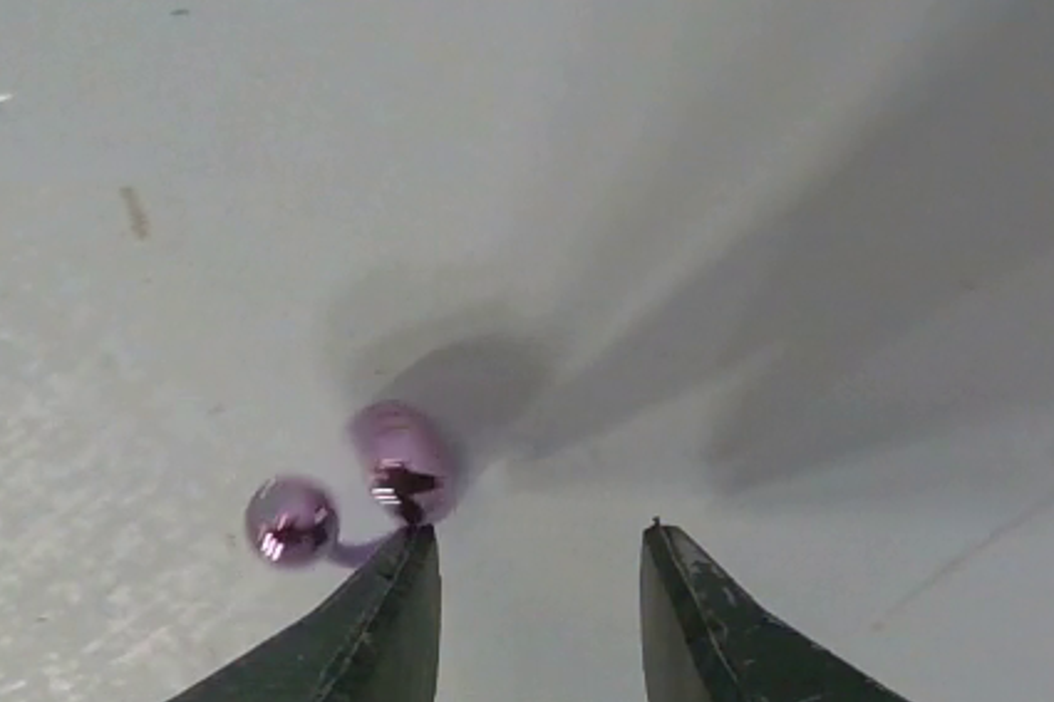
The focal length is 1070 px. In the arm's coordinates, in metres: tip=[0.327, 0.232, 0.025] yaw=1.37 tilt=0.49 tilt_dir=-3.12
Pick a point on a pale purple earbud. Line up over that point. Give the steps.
Pale purple earbud: pixel (400, 460)
Spot straight below the gripper: (548, 505)
Gap right in the picture ≈ -0.022 m
Gap up in the picture ≈ 0.007 m
Picture right, in the arm's axes = (cos(yaw), sin(yaw)) = (cos(1.37), sin(1.37)) = (0.199, 0.980)
Picture up, in the arm's axes = (-sin(yaw), cos(yaw)) = (-0.980, 0.199)
Move = gap right × picture right + gap up × picture up = -0.022 × (0.199, 0.980) + 0.007 × (-0.980, 0.199) = (-0.011, -0.020) m
Goal = tip + move = (0.327, 0.232) + (-0.011, -0.020) = (0.316, 0.212) m
Length of the move = √((-0.011)² + (-0.020)²) = 0.023 m
Lined up to begin with (within 0.02 m)? 0.023 ≥ 0.02, so no
